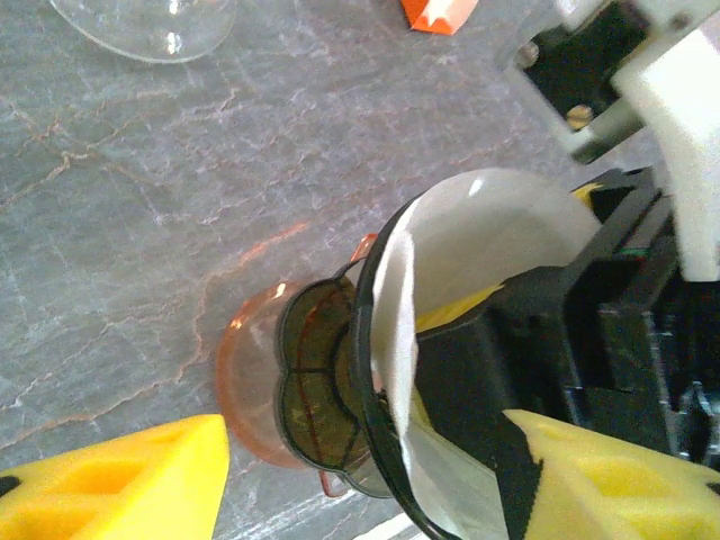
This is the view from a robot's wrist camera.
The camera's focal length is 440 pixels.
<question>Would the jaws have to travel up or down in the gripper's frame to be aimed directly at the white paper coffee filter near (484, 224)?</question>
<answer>Up</answer>
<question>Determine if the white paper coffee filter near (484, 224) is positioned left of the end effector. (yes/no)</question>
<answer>No</answer>
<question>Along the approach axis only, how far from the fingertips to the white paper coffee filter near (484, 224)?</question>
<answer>60 mm</answer>
